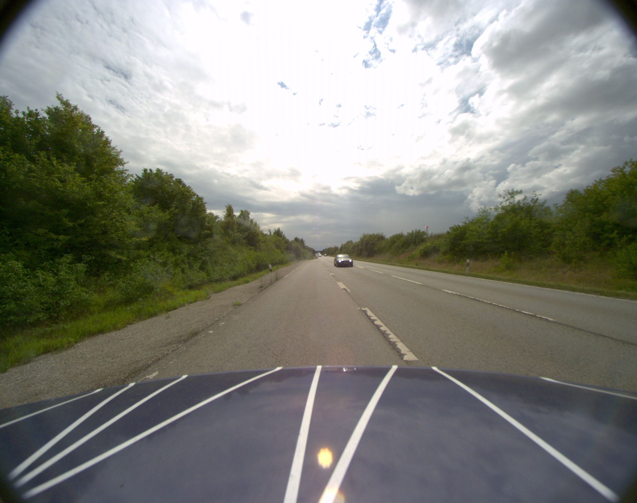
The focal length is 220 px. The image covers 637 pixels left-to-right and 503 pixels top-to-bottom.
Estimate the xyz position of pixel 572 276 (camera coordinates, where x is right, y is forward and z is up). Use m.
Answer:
(12.42, 10.98, -1.13)

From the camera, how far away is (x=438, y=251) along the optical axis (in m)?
26.5

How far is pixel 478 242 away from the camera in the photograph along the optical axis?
19552 millimetres

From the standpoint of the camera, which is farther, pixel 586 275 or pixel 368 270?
pixel 368 270

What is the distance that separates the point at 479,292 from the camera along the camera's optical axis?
337 inches

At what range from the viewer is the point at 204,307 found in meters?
8.48

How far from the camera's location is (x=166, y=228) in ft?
41.9

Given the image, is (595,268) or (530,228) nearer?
(595,268)

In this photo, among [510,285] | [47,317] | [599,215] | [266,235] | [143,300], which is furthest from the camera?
[266,235]

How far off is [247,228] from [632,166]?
33.3m

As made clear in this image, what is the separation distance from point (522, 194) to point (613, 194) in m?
7.67

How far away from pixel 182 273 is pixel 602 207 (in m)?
22.7

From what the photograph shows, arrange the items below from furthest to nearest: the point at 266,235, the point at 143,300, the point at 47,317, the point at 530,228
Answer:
the point at 266,235 > the point at 530,228 > the point at 143,300 > the point at 47,317

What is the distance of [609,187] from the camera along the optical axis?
42.1 ft

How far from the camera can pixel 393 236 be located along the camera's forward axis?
47096 millimetres

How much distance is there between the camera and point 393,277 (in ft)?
47.4

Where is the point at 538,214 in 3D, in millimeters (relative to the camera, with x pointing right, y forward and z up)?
(17524, 17914, 3201)

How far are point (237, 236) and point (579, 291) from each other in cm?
2623

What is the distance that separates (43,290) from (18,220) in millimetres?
2493

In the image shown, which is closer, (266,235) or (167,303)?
(167,303)

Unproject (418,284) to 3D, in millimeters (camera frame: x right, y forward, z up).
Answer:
(4905, 11125, -1517)

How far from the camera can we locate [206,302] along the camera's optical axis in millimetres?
9700

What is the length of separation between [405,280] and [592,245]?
9496mm
